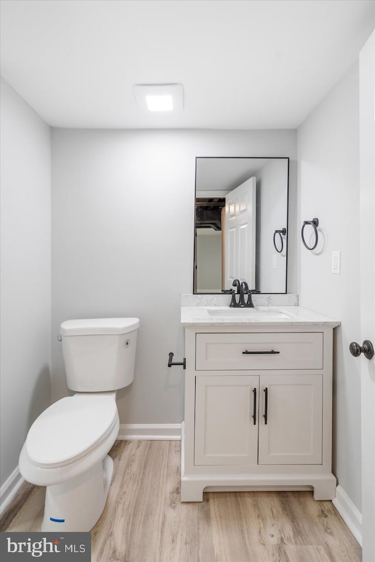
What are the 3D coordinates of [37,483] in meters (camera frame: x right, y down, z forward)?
(-0.58, 0.78, 1.21)

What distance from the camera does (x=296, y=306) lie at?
85.8 inches

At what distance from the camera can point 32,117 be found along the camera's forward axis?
1913mm

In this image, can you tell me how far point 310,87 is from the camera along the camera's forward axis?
170 cm

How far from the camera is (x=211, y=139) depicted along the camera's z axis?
2178mm

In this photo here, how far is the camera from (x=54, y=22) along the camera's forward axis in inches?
49.6

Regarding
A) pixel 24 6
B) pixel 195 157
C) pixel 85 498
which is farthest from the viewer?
pixel 195 157

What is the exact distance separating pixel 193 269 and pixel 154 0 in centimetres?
143

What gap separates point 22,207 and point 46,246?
1.21 feet

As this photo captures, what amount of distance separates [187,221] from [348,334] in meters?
1.23

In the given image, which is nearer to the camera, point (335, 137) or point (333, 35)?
point (333, 35)

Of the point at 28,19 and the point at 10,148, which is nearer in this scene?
the point at 28,19

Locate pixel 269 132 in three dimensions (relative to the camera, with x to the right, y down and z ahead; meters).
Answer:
(0.58, -1.04, 2.18)

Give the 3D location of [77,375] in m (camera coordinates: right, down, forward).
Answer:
(-0.68, 0.58, 1.92)

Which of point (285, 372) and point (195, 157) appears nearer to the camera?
point (285, 372)

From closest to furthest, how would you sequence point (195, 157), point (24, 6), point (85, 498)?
point (24, 6)
point (85, 498)
point (195, 157)

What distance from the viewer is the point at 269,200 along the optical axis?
218 centimetres

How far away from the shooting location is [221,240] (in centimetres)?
219

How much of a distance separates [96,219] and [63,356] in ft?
3.10

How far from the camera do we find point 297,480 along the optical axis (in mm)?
1616

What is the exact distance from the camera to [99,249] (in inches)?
86.4

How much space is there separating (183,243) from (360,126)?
1.28 meters

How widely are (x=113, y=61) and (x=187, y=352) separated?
4.79 ft
